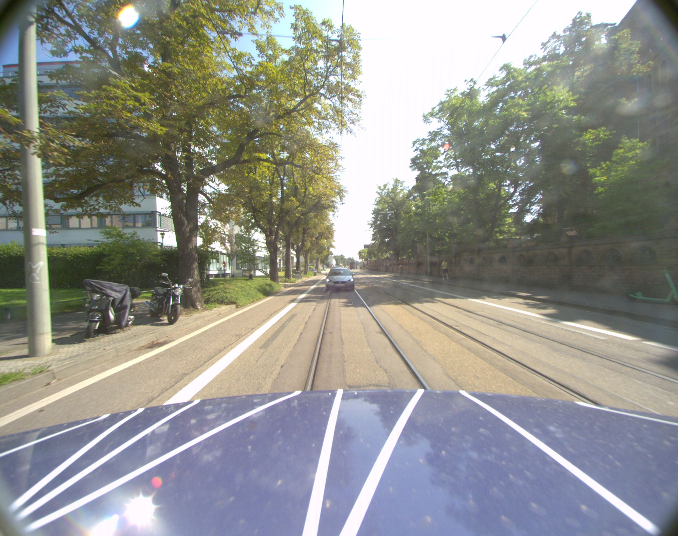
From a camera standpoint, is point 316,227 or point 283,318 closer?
point 283,318

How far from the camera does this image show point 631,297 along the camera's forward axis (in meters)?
7.80

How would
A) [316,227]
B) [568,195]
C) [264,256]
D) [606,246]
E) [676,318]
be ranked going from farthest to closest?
[264,256], [316,227], [568,195], [606,246], [676,318]

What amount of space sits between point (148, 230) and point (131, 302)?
844 inches

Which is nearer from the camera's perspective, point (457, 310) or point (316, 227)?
point (457, 310)

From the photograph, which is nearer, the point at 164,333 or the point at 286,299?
the point at 164,333

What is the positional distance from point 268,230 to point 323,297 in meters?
8.20

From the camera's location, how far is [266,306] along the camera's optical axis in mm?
10571

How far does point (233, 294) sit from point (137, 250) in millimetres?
7414

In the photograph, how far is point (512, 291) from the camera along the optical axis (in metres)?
12.7

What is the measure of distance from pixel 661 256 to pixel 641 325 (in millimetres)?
3465

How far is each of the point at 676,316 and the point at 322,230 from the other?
102 ft

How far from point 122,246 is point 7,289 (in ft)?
40.4

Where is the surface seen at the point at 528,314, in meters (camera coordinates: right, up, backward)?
(6.03, -1.41, -7.63)

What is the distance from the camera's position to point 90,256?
16.9 m

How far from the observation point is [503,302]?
1018cm

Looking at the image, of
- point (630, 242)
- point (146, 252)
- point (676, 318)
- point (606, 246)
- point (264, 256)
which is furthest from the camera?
point (264, 256)

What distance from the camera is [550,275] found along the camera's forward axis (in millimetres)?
11869

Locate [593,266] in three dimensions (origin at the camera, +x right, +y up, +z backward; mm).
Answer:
(10488, 171, -9869)

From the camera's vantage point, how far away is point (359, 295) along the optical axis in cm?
1354

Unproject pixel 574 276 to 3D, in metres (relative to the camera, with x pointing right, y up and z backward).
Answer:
(10.47, -0.27, -10.63)

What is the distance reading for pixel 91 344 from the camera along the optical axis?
5472mm

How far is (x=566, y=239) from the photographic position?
11.0 metres
